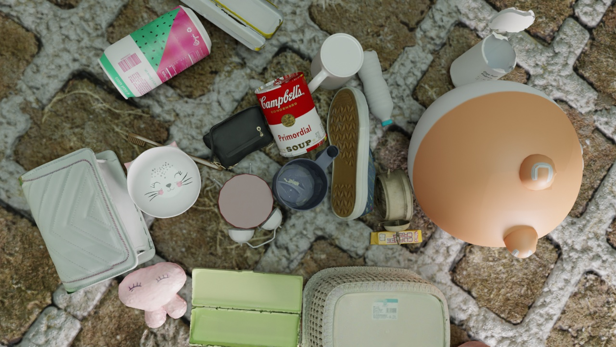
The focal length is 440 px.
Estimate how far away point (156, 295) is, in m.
0.699
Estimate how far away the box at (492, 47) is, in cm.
78.3
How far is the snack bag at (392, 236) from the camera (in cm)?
81.2
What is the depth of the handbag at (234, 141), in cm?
75.5
